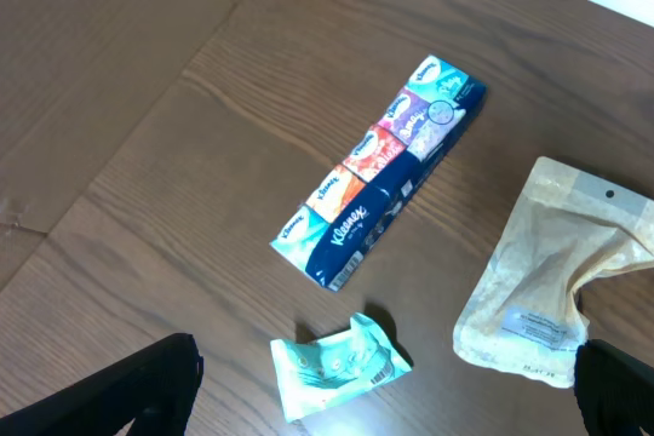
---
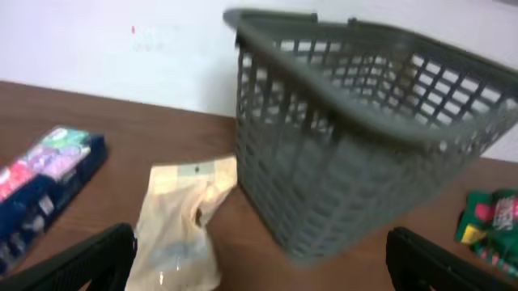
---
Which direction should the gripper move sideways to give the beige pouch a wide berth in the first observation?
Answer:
Left.
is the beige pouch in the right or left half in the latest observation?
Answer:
Left.
